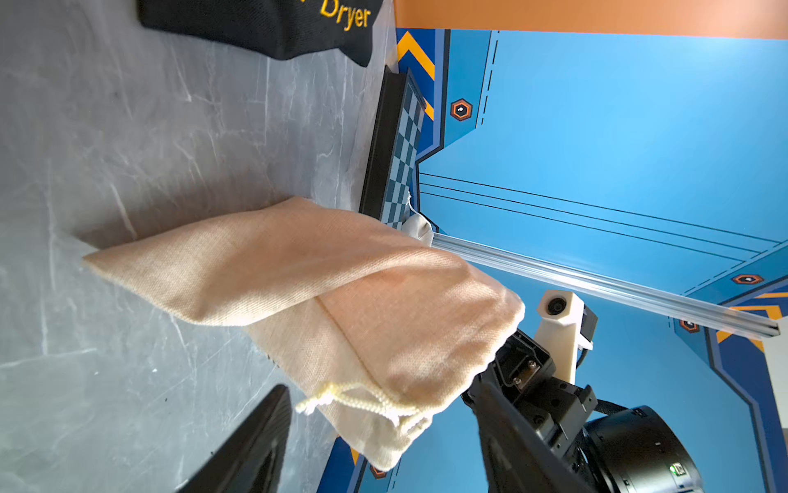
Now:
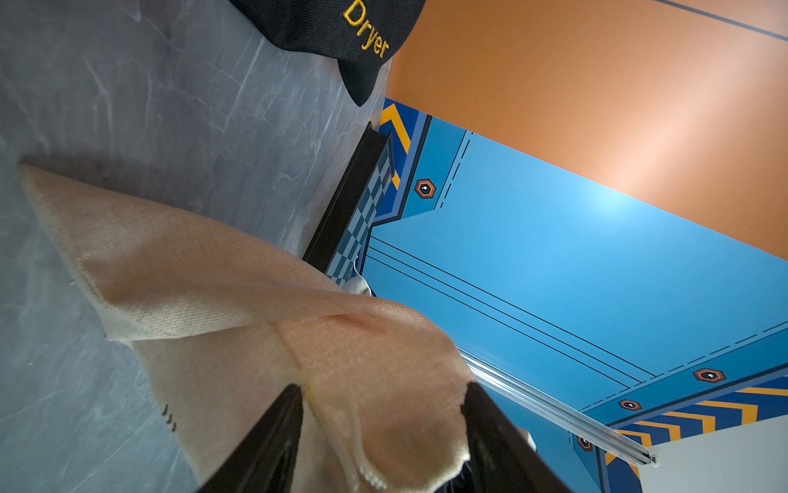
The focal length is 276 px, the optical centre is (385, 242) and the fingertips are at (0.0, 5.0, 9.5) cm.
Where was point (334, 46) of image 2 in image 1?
[322, 41]
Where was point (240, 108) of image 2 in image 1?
[270, 120]
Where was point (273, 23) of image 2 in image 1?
[271, 44]
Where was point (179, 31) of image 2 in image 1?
[214, 90]
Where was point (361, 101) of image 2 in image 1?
[366, 61]
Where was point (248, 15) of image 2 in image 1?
[252, 48]
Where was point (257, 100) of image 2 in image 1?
[280, 106]
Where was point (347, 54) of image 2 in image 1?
[335, 42]
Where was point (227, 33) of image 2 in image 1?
[241, 68]
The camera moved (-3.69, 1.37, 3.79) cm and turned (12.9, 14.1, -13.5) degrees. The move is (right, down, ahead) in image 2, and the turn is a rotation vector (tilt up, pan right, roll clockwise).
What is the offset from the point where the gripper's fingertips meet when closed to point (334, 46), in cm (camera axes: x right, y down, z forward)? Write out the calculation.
Same point in image 1: (322, 41)
Lens distortion: small
Without the rotation = (322, 41) rotated by (-12.9, -14.1, 13.5) degrees = (299, 99)
Shift in y = 99 - 46 = 53 px
Pixels from centre = 99 - 242 = -143 px
Depth = (focal length × move down - pixels from centre × move ahead) / shift = (276 × 1.37 - (-143) × 3.79) / 53 = (378.12 - (-541.97)) / 53 = 920.09 / 53 = 17.4 cm
Right of the camera ≈ -3.2 cm
Down from the camera ≈ -11.5 cm
Offset = (right, down, depth) - fingertips = (-3.2, -11.5, 17.4) - (0.0, 5.0, 9.5) = (-3.2, -16.5, 7.9) cm
Is that point where the fingertips would close? no
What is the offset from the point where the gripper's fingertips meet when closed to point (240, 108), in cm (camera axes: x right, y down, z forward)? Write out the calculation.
Same point in image 1: (270, 120)
Lens distortion: small
Without the rotation = (270, 120) rotated by (-12.9, -14.1, 13.5) degrees = (222, 146)
Shift in y = 146 - 108 = 38 px
Pixels from centre = 146 - 242 = -96 px
Depth = (focal length × move down - pixels from centre × move ahead) / shift = (276 × 1.37 - (-96) × 3.79) / 38 = (378.12 - (-363.84)) / 38 = 741.96 / 38 = 19.5 cm
Right of the camera ≈ -10.3 cm
Down from the camera ≈ -8.9 cm
Offset = (right, down, depth) - fingertips = (-10.3, -8.9, 19.5) - (0.0, 5.0, 9.5) = (-10.3, -13.9, 10.0) cm
Is that point where the fingertips would close? no
